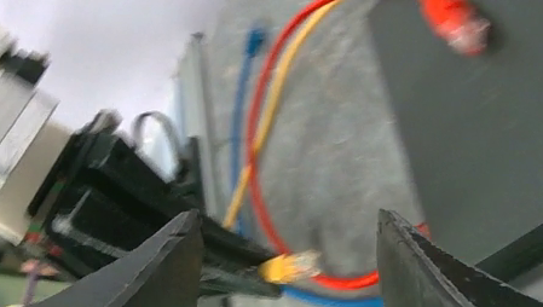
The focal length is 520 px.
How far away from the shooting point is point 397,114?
240 mm

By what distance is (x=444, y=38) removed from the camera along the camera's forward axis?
22.3 cm

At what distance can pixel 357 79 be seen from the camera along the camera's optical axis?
327mm

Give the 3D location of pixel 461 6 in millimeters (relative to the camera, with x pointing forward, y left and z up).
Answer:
(205, -76, 58)

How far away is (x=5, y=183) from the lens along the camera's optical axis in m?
0.226

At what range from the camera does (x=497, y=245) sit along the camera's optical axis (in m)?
0.172

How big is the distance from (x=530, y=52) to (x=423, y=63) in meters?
0.057

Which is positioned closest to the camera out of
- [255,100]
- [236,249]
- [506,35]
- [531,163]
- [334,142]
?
[531,163]

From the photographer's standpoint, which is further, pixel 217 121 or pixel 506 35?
pixel 217 121

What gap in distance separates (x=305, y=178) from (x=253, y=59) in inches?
7.42

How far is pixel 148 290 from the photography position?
9.4cm

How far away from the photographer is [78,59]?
29.92 inches

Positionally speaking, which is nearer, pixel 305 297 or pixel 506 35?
pixel 506 35

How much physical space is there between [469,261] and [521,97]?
6.0cm

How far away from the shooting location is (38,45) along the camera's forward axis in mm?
735

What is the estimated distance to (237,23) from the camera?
0.585m

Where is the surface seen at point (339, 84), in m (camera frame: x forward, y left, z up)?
(0.346, -0.045, 0.046)

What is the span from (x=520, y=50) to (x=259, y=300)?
260mm

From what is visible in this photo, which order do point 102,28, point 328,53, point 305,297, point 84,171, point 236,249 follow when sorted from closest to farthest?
point 84,171, point 236,249, point 305,297, point 328,53, point 102,28

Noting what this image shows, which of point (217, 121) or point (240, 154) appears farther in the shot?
point (217, 121)

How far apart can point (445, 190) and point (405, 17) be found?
96 millimetres

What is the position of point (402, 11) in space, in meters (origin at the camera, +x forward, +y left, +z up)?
(0.256, -0.065, 0.070)

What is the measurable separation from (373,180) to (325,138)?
0.217ft
